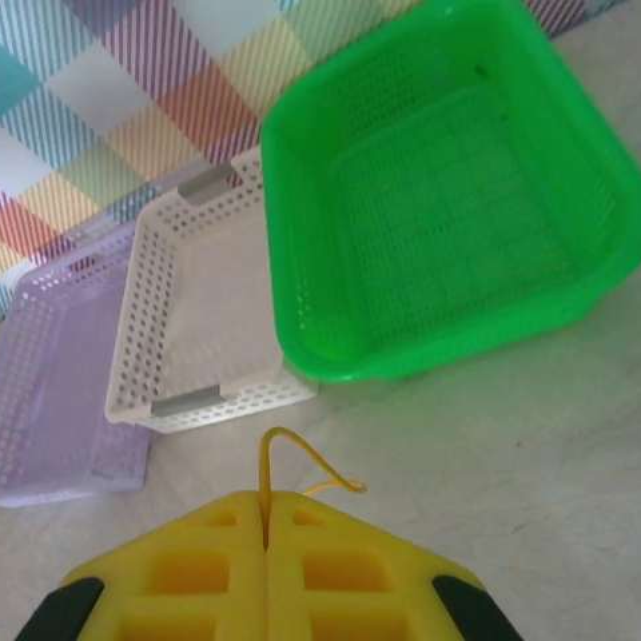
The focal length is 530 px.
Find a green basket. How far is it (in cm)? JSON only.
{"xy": [457, 203], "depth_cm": 49.9}
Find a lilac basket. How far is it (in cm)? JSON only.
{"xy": [44, 446], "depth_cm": 69.2}
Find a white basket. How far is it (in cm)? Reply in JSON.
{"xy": [199, 359], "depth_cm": 60.1}
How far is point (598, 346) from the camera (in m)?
0.378
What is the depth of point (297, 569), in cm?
6.6
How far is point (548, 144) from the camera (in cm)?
42.6
